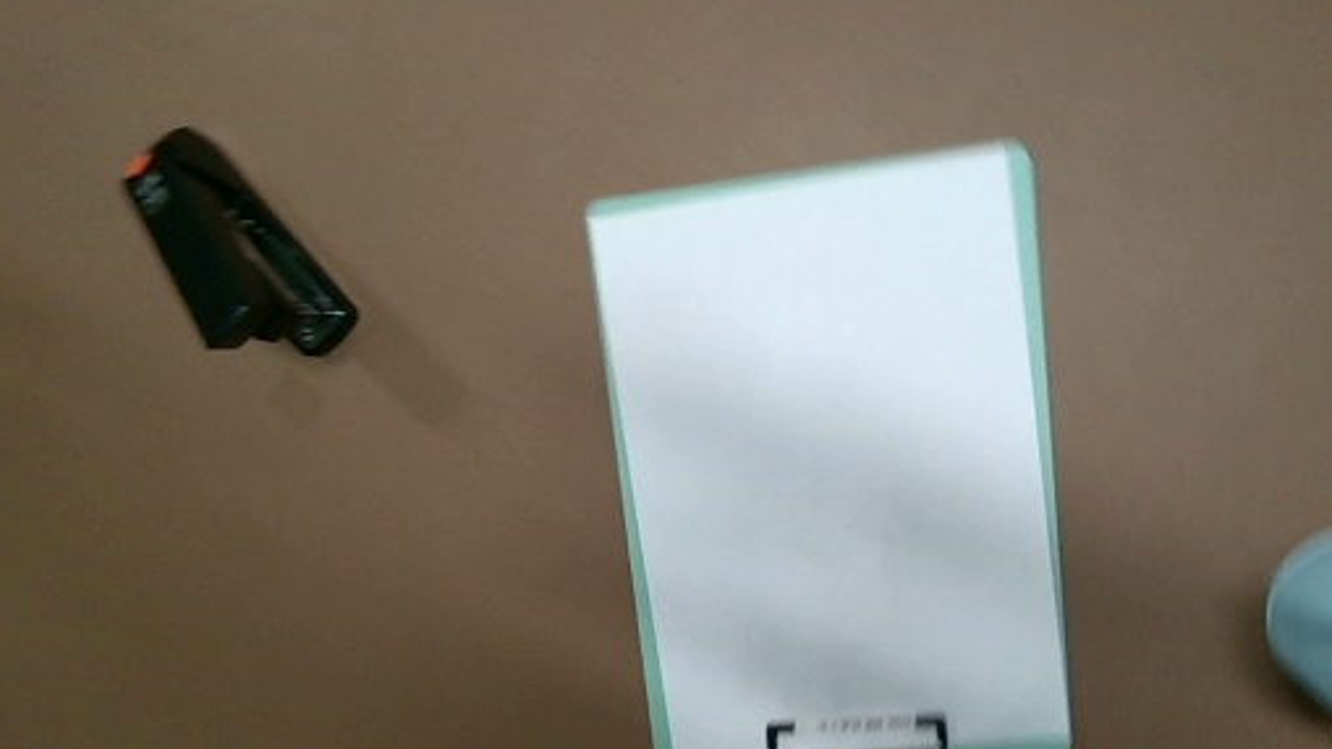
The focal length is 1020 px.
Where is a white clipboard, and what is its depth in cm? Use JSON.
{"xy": [828, 352], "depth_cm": 51.2}
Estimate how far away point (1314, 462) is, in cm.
48.3
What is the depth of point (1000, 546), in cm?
51.1
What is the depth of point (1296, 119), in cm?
46.3
